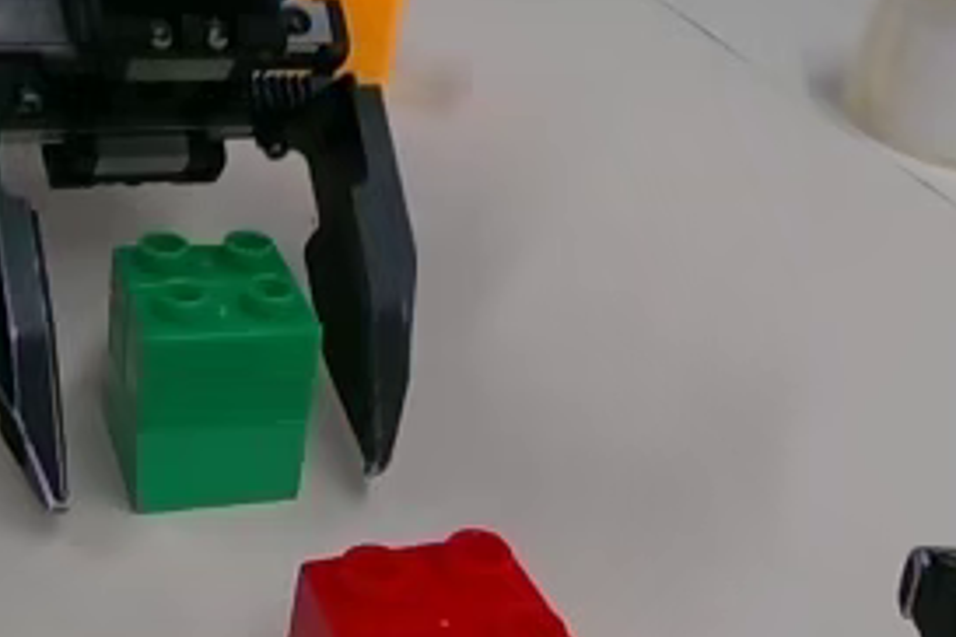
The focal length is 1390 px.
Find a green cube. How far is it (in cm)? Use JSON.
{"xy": [215, 334], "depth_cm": 22.7}
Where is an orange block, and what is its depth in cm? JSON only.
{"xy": [372, 1], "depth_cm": 38.4}
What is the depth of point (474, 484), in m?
0.270
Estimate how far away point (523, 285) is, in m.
0.336
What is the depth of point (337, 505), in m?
0.260
